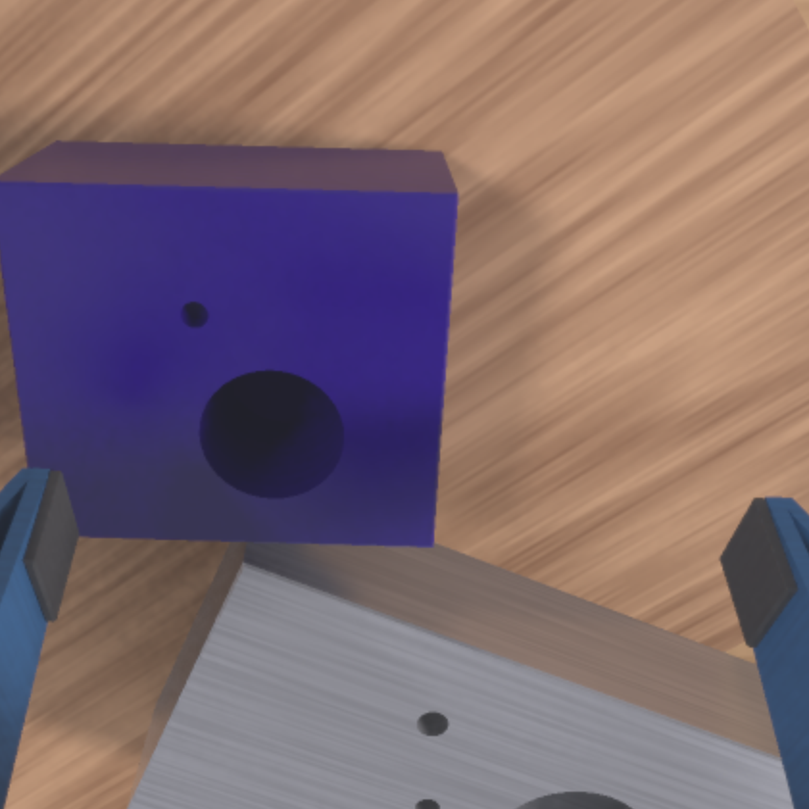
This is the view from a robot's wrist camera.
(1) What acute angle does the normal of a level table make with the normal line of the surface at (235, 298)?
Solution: Around 0 deg.
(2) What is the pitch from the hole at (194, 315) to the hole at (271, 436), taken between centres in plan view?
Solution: Around 0.024 metres.
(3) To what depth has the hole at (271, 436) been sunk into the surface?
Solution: Around 0.029 metres.
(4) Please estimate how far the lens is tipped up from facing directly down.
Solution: Around 26 deg.
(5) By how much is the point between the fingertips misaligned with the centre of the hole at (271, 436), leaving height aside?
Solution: Around 0.021 metres.
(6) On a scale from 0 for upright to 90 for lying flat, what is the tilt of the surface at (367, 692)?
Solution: Around 90 deg.
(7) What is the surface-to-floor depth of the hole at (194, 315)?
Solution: Around 0.004 metres.
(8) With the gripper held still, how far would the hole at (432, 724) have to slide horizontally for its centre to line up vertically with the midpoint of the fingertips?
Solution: Around 0.065 metres.
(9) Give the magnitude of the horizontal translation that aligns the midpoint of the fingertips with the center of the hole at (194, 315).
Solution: Around 0.040 metres.
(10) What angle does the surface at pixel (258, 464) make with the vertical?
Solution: Around 0 deg.
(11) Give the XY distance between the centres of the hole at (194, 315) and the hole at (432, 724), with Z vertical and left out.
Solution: Around 0.096 metres.
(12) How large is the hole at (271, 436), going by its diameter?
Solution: Around 0.024 metres.
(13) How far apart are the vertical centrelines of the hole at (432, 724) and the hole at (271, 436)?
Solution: Around 0.071 metres.
